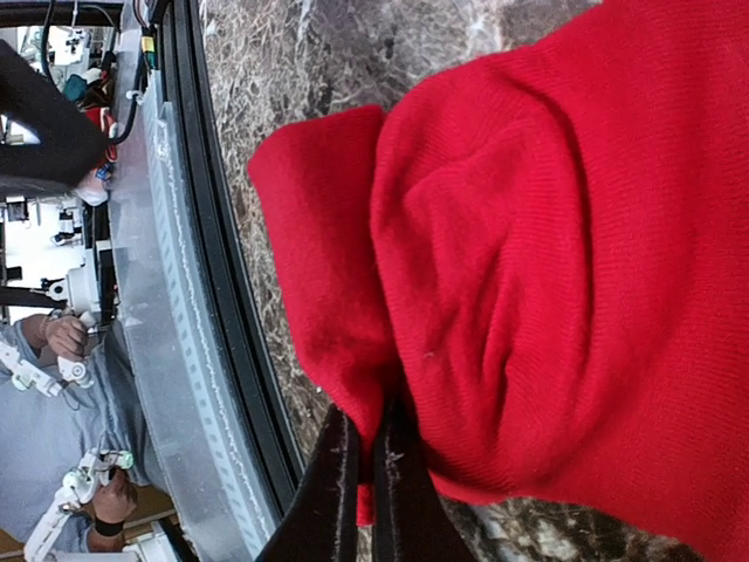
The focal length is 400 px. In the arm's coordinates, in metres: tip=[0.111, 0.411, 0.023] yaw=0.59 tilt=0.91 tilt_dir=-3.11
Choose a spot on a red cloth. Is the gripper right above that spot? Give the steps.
Red cloth: pixel (536, 225)
Where the gripper would land: (398, 411)
Error right in the picture ≈ 0.029 m
Error up in the picture ≈ 0.042 m
Picture right, in the arm's axes = (cos(yaw), sin(yaw)) = (cos(0.59), sin(0.59)) = (0.831, 0.556)
Picture up, in the arm's axes = (-sin(yaw), cos(yaw)) = (-0.556, 0.831)
Move = error right × picture right + error up × picture up = 0.029 × (0.831, 0.556) + 0.042 × (-0.556, 0.831) = (0.001, 0.051) m
Goal = tip + move = (0.111, 0.411) + (0.001, 0.051) = (0.112, 0.462) m
Length of the move = √(0.001² + 0.051²) = 0.051 m
Lined up (within 0.02 m)? 0.051 ≥ 0.02, so no
